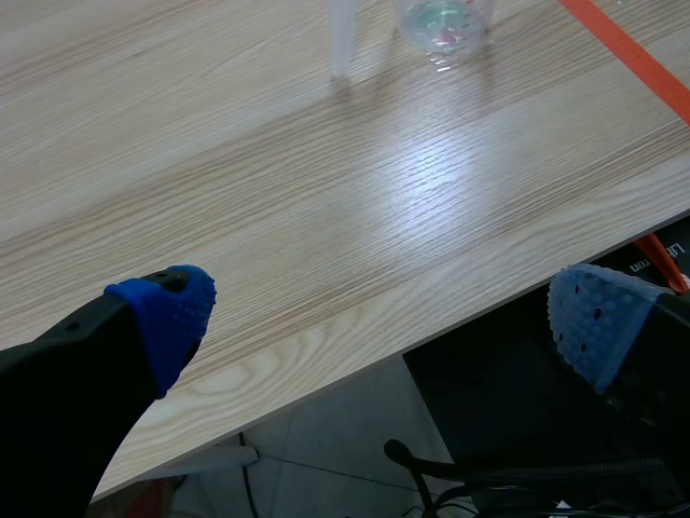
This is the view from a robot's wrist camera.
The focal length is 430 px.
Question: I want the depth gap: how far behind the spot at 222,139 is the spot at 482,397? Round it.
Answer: approximately 0.12 meters

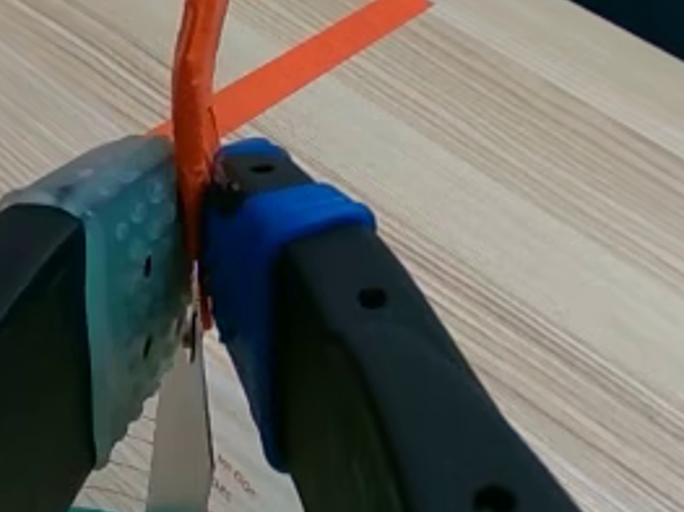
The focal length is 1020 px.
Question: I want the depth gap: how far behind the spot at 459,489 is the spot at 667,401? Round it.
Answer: approximately 0.27 meters

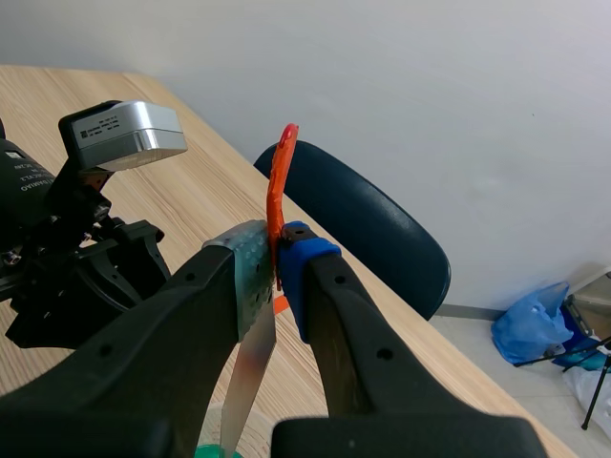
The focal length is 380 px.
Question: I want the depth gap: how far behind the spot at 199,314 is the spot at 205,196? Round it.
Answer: approximately 0.52 meters

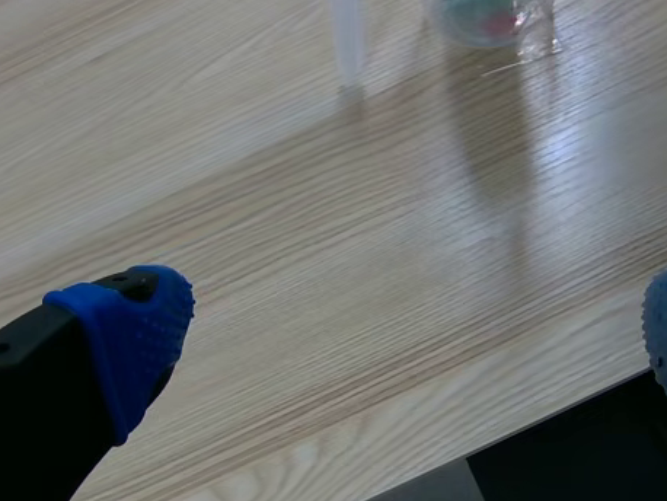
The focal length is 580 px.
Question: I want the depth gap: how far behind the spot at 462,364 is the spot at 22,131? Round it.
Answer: approximately 0.14 meters

